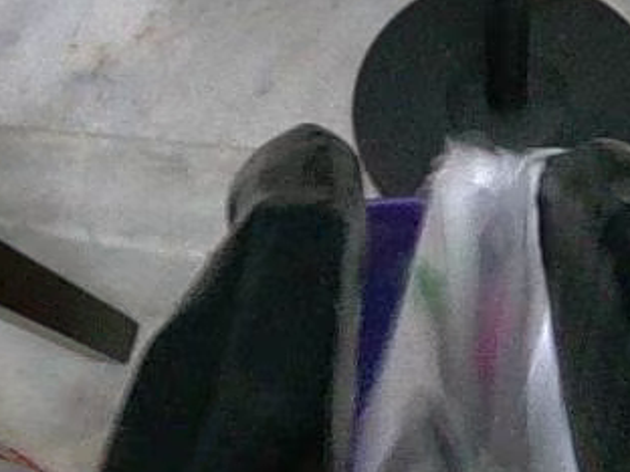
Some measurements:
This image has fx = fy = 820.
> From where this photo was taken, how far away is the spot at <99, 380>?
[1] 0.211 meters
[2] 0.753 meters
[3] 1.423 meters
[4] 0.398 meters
2
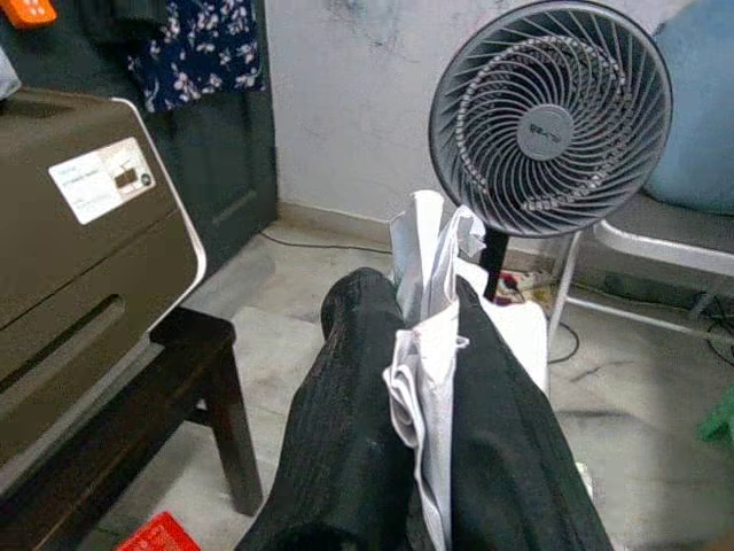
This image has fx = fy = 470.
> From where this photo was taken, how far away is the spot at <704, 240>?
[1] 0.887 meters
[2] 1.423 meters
1
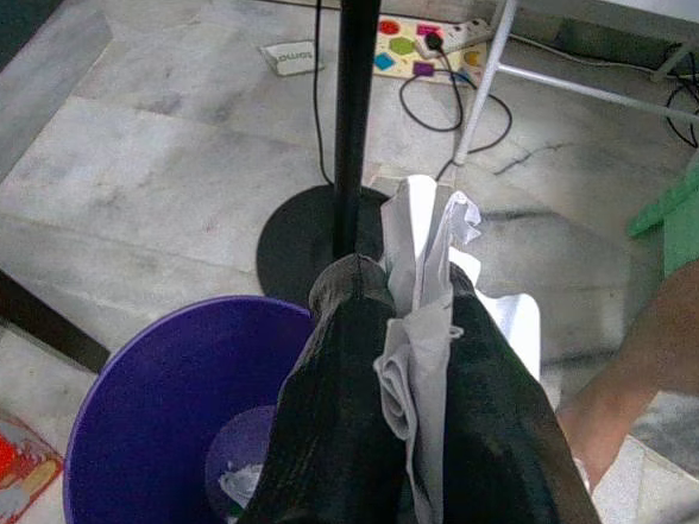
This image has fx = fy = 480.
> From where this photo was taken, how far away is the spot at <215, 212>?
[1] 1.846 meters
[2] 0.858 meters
2
